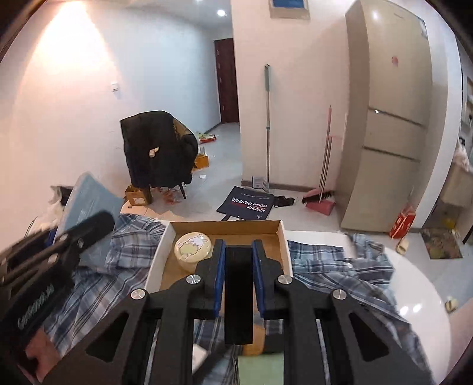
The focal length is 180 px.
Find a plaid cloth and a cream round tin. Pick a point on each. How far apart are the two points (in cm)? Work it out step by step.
Plaid cloth: at (334, 266), depth: about 28.3 cm
Cream round tin: at (194, 250), depth: about 30.5 cm
Offset across the image: about 25.8 cm
Depth offset = 30.5 - 28.3 = 2.2 cm
Distance = sqrt(offset across the image^2 + depth offset^2) = sqrt(25.8^2 + 2.2^2) = 25.9 cm
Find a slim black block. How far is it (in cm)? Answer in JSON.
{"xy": [238, 284], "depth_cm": 10.8}
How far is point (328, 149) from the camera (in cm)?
120.0
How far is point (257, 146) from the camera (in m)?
1.616
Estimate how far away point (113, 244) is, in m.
0.352
